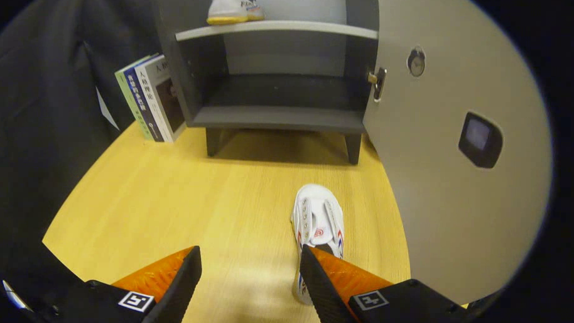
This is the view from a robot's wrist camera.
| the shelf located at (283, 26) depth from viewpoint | 240 mm |
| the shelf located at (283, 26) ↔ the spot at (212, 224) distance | 402 mm |
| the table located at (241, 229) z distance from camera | 345 mm |
